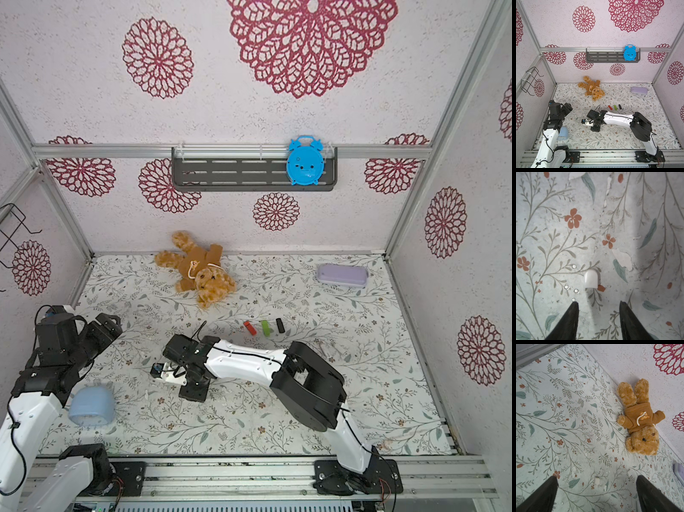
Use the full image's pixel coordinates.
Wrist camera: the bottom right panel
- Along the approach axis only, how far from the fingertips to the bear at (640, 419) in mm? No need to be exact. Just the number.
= 314
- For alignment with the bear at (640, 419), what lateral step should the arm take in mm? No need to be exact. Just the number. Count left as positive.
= -177
